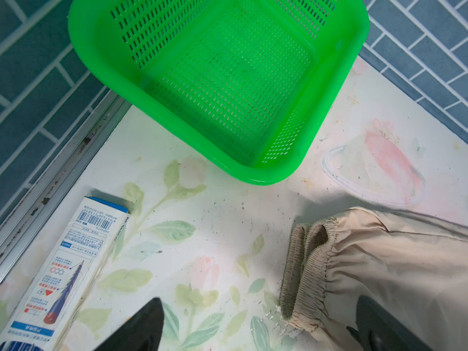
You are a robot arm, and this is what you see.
Q: With 12 o'clock as straight ahead, which is closer to the direction of the gathered waistband near (307, 261) for a viewer at the camera looking where it looks: 3 o'clock or 9 o'clock? Answer in JSON.
A: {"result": "3 o'clock"}
Q: Scanning the gripper left-to-right across the camera view, does it line up with the gathered waistband near (307, 261) after or before crossing where it is now? Answer in JSON.
A: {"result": "after"}
